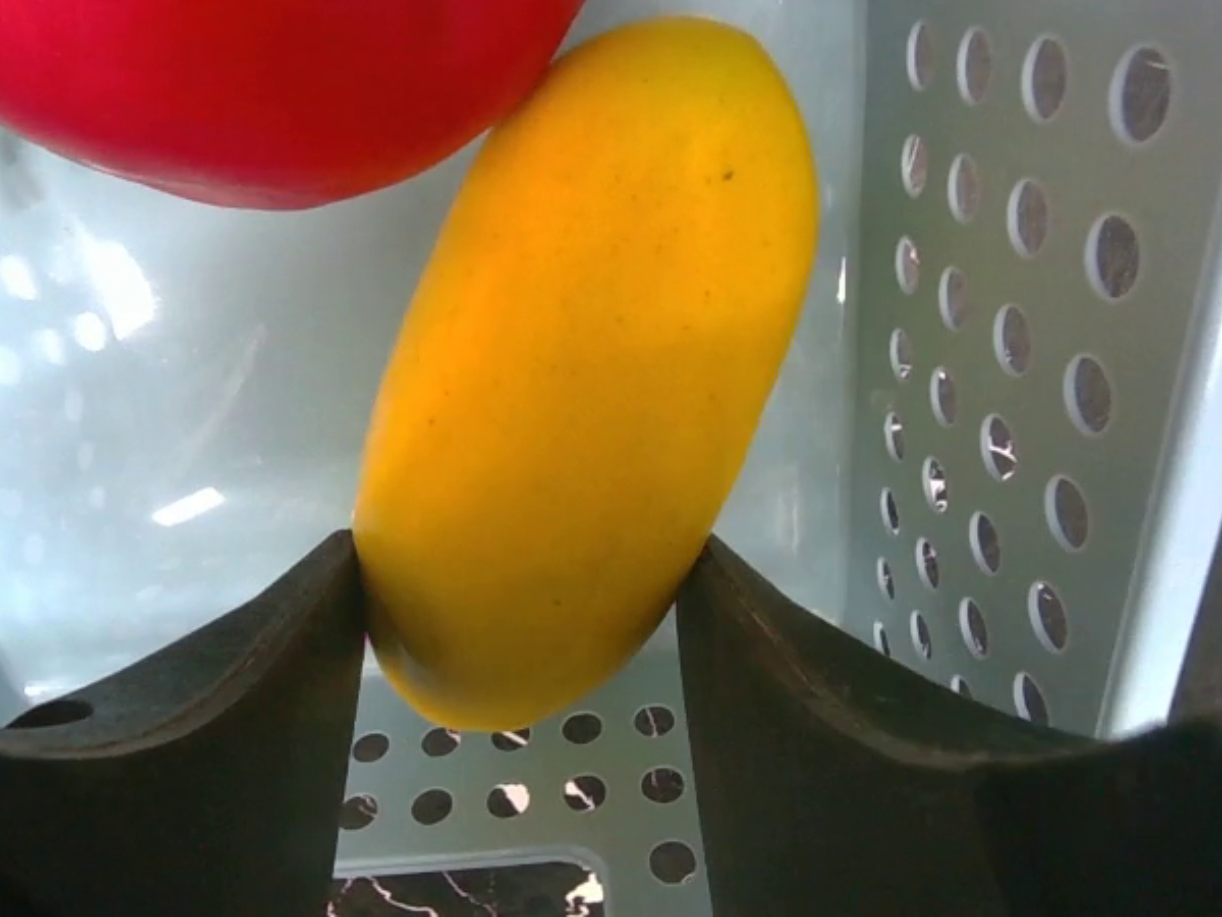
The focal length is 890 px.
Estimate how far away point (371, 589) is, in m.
0.131
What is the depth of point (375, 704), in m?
0.186
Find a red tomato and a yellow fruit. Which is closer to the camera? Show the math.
Red tomato: pixel (261, 72), depth ≈ 8.1 cm
Yellow fruit: pixel (607, 296), depth ≈ 10.2 cm
Depths: 8.1 < 10.2
Closer to the camera: red tomato
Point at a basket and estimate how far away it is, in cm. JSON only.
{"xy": [21, 416], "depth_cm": 17.2}
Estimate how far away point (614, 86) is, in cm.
10.0
